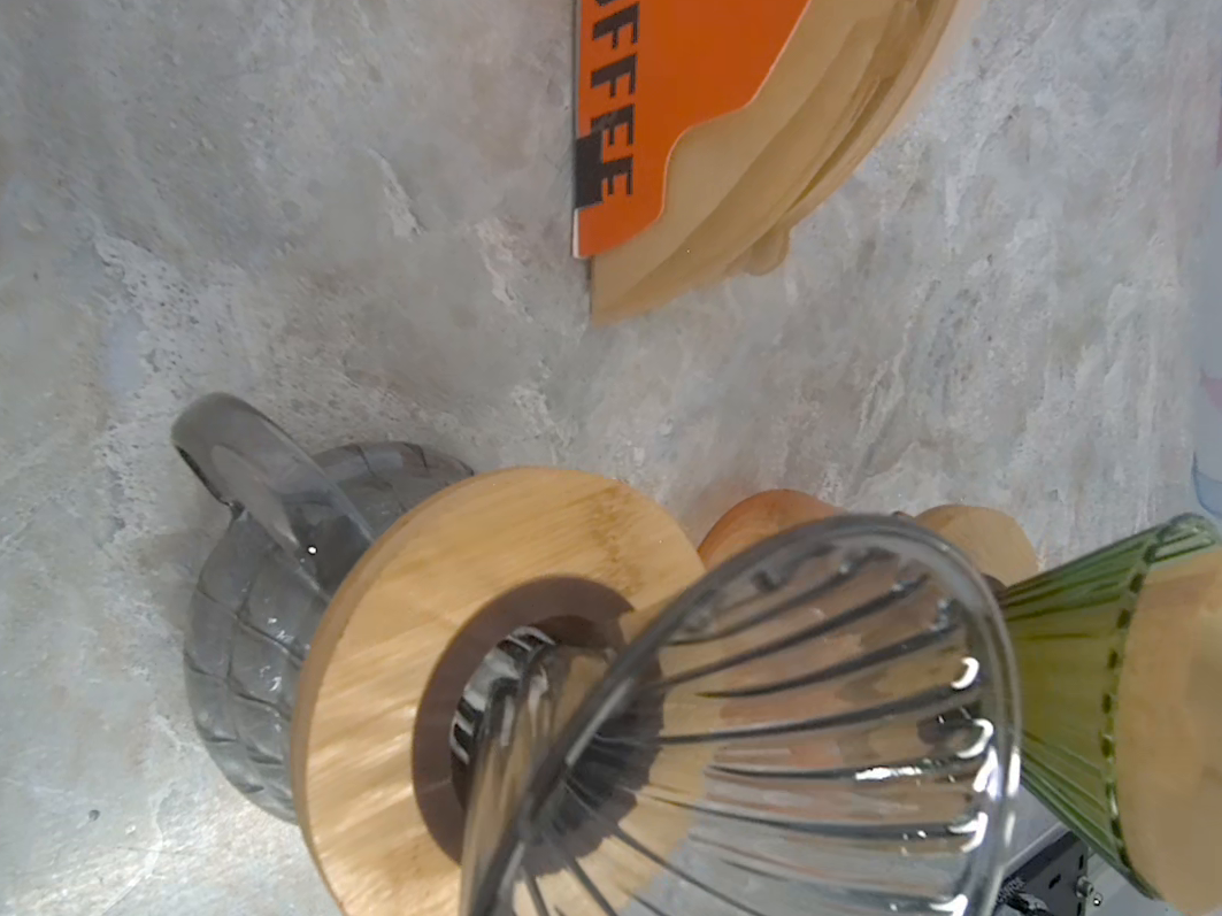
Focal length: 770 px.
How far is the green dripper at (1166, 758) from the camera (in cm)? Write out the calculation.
Real size ≈ 9.1 cm
Edge pixels: (1138, 533), (1186, 914)
Size in the image = √((1186 − 1138)² + (914 − 533)²) = 384 px
Depth = focal length × real size / size in the image = 770 × 9.1 / 384 = 18.2 cm
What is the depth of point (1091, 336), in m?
0.470
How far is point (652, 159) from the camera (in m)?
0.239
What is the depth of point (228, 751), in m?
0.227
